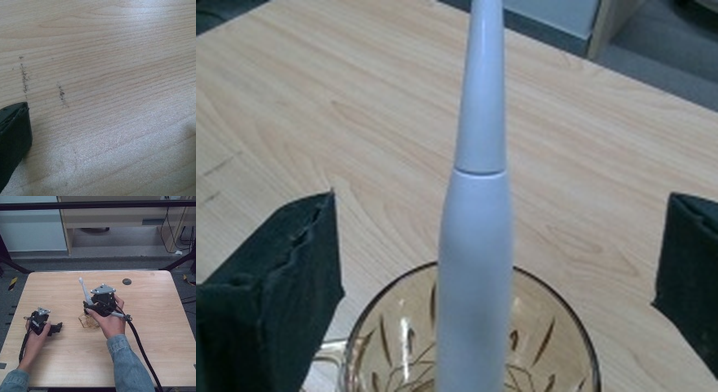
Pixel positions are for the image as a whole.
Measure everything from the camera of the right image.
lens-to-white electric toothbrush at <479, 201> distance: 135 millimetres
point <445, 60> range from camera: 417 millimetres
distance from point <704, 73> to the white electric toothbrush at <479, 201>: 1534 millimetres
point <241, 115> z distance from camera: 361 millimetres
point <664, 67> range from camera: 1442 millimetres
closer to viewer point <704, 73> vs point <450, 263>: point <450, 263>
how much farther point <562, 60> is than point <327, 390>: 192 millimetres
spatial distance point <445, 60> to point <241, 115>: 173 millimetres
